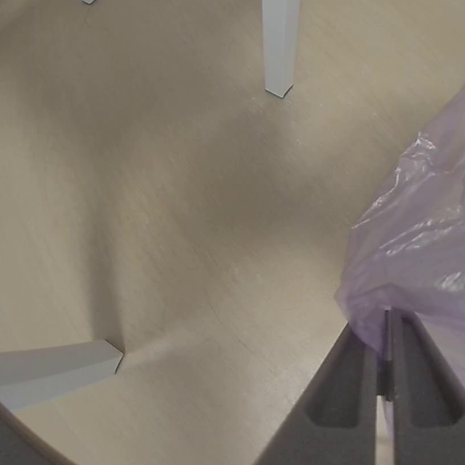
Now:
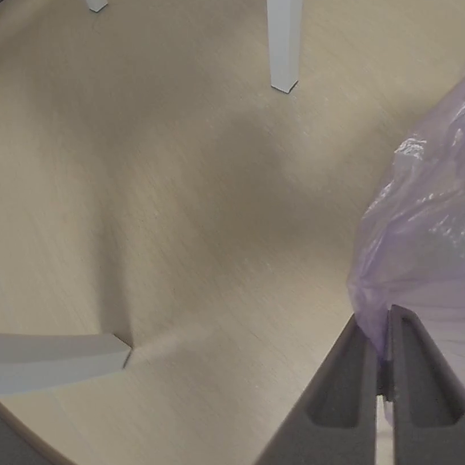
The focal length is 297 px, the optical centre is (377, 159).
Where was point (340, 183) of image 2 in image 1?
[332, 193]
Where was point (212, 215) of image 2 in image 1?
[203, 224]
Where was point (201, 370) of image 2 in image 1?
[192, 376]
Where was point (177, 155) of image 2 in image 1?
[168, 161]
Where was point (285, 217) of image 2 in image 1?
[276, 228]
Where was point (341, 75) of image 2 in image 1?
[338, 79]
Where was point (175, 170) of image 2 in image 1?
[165, 176]
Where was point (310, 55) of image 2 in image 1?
[306, 57]
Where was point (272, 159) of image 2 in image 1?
[264, 167]
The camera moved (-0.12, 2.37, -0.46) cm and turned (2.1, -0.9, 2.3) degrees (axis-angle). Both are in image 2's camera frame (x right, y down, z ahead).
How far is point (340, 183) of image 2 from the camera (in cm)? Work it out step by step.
In image 1: (332, 193)
Lens distortion: small
Without the rotation = (332, 193) rotated by (-2.1, 0.9, -2.3) degrees = (338, 206)
Shift in y = 206 - 183 = 23 px
Pixels from centre = 206 - 159 = 47 px
Depth = (focal length * move down - pixels from centre * move ahead) / shift = (297 * 2.37 - 47 * (-0.46)) / 23 = (703.89 - (-21.62)) / 23 = 725.51 / 23 = 31.5 cm
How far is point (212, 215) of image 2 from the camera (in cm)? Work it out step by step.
In image 1: (203, 224)
Lens distortion: too large to triangulate
Estimated depth ≈ 25.8 cm
